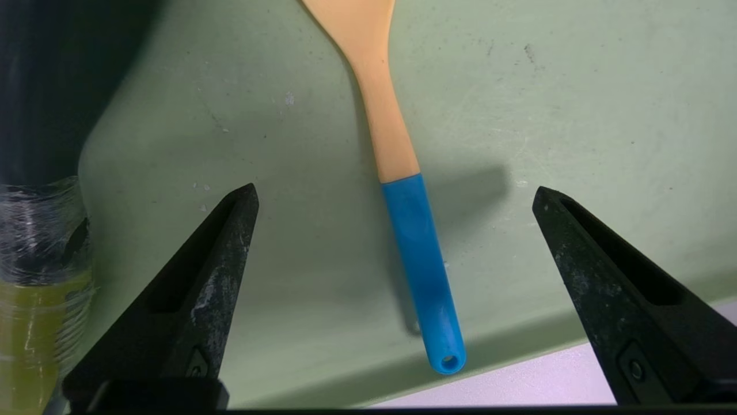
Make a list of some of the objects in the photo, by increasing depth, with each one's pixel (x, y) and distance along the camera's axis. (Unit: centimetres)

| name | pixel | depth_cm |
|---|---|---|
| dark green bottle | [62, 62] | 9.1 |
| blue handled spatula | [360, 29] | 11.8 |
| green tray | [626, 109] | 13.5 |

